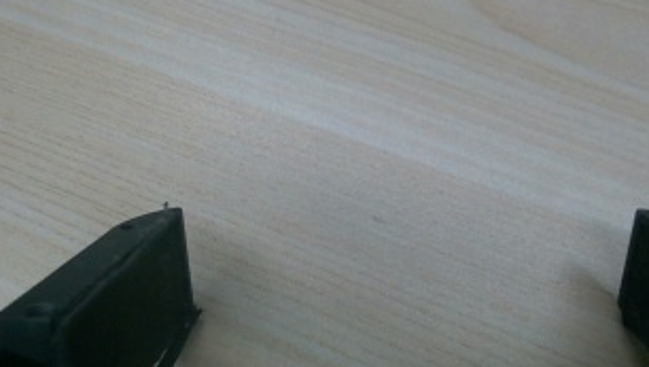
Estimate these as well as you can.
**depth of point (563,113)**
11.8cm.

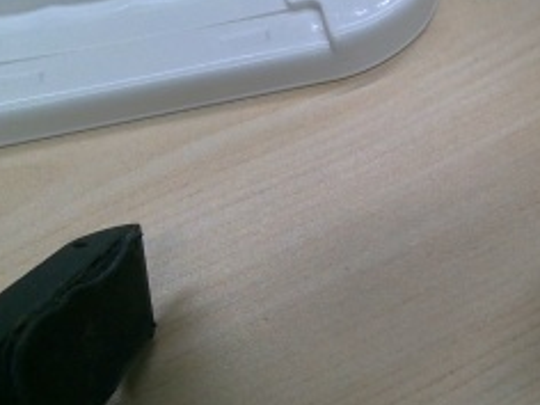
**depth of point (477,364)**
9.0cm.

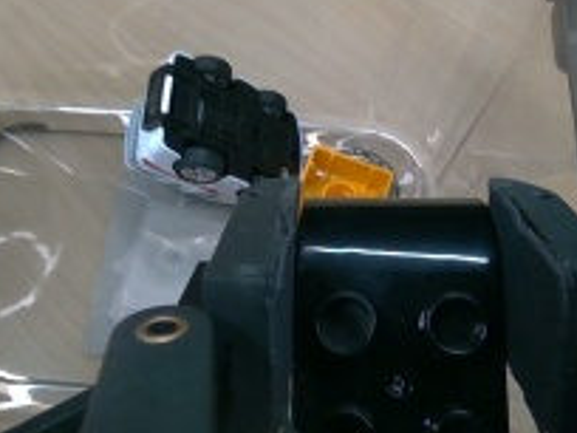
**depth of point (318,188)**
23.3cm.

